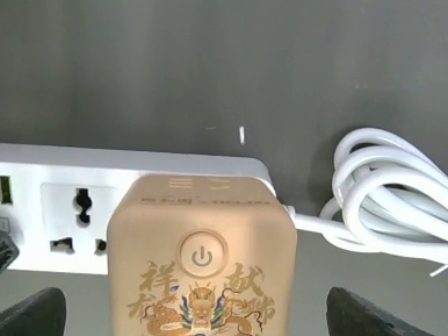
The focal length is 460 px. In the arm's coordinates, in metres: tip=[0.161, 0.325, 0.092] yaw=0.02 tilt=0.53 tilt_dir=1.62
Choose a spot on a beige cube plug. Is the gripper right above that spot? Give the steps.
Beige cube plug: pixel (202, 248)
Where the gripper would land: (195, 297)
Offset right in the image ≈ 0.002 m
Offset up in the image ≈ 0.021 m
Image right, in the arm's axes = (cos(yaw), sin(yaw)) = (cos(0.02), sin(0.02)) = (1.000, 0.020)
Image up, in the arm's axes = (-sin(yaw), cos(yaw)) = (-0.020, 1.000)
Move = offset right * image right + offset up * image up = 0.002 * (1.000, 0.020) + 0.021 * (-0.020, 1.000) = (0.002, 0.021) m
Goal = tip + move = (0.161, 0.325) + (0.002, 0.021) = (0.163, 0.346) m
Length of the move = sqrt(0.002^2 + 0.021^2) = 0.021 m
Lined up (within 0.02 m)? 0.021 >= 0.02, so no
